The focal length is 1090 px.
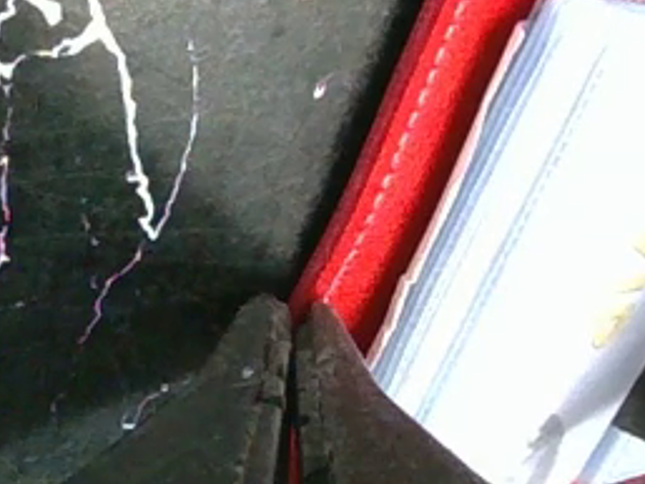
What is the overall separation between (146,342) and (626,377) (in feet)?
0.283

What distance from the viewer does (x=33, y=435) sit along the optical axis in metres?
0.140

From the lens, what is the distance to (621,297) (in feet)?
0.555

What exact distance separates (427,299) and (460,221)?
0.012m

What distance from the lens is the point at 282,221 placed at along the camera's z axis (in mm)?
141

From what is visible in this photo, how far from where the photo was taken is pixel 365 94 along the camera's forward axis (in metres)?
0.136

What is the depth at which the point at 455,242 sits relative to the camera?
0.467 ft

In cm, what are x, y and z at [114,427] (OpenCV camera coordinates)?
(-2.8, 2.5, 14.8)

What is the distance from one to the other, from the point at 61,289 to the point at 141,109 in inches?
0.98

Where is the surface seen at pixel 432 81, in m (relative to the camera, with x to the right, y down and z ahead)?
(0.014, -0.020, 0.133)

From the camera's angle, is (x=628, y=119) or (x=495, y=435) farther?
(x=495, y=435)

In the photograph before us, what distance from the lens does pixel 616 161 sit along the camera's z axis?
5.84 inches

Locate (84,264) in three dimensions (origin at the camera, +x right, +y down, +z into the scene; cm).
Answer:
(-2.8, 0.3, 12.8)

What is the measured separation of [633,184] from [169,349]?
6.9cm

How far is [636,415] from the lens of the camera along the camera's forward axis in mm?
195

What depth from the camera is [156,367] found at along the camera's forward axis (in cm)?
14.5

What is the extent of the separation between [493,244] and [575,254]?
0.68 inches

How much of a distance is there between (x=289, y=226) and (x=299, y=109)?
18mm

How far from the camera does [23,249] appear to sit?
123mm

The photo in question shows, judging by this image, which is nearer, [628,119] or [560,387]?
[628,119]
